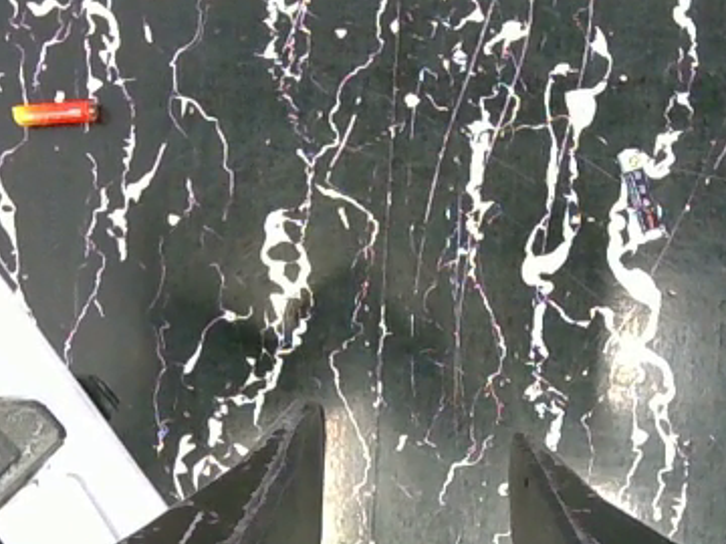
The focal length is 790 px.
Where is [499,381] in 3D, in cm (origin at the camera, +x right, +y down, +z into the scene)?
(6.6, 5.3, 37.5)

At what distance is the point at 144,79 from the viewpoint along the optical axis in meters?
0.428

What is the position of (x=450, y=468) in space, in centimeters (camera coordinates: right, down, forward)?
(4.3, 9.7, 38.0)

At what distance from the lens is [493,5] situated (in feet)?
1.250

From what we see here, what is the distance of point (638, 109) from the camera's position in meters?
0.362

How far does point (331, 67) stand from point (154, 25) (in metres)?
0.098

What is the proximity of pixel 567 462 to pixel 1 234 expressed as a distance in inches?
12.72

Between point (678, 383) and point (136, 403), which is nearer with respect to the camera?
point (678, 383)

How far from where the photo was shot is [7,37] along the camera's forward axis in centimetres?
44.9

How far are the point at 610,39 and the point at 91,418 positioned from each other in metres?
0.278

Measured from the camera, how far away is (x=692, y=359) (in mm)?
351

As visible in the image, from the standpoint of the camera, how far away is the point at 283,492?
10.2 cm

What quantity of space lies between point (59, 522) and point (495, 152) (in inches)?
9.88

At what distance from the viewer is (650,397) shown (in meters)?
0.356

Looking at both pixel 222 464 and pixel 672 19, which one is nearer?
pixel 672 19

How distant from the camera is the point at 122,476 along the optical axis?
22.5 cm

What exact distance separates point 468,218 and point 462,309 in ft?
0.143

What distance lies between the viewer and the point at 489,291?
0.377m

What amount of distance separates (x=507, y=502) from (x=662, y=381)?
0.871 ft

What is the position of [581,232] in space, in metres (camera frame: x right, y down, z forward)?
(0.103, -0.018, 0.367)
